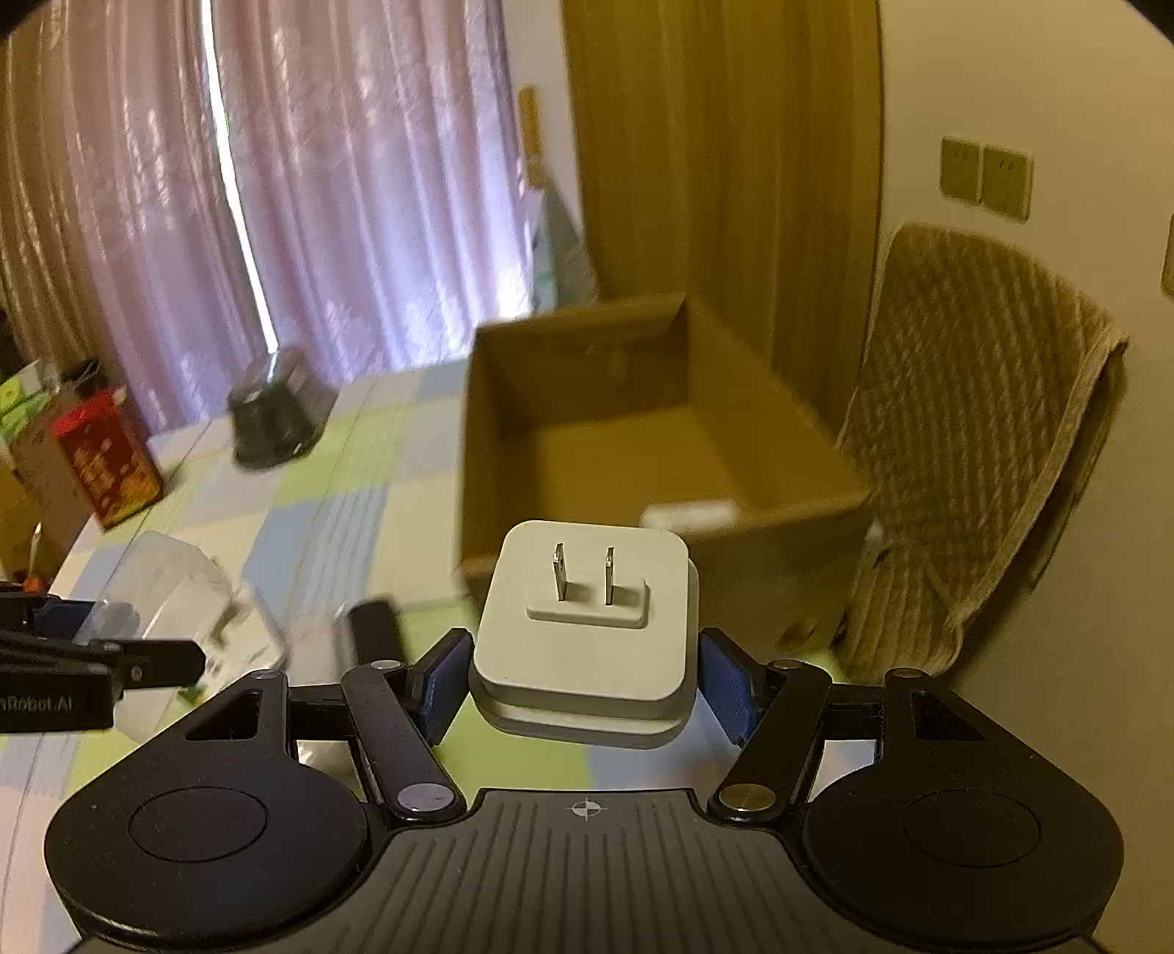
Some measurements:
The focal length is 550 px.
Query: What width must the gripper clear to close on the white plug adapter at (x=585, y=650)? Measure in centimeters. Number only.
Result: 5.0
Query: How far is the large cardboard box at (x=601, y=412) away from the white plug adapter at (x=585, y=650)? Measure in centimeters. Number only.
Result: 46.8
Query: whats closer to the camera the large cardboard box at (x=601, y=412) or the white plug adapter at (x=585, y=650)
Result: white plug adapter
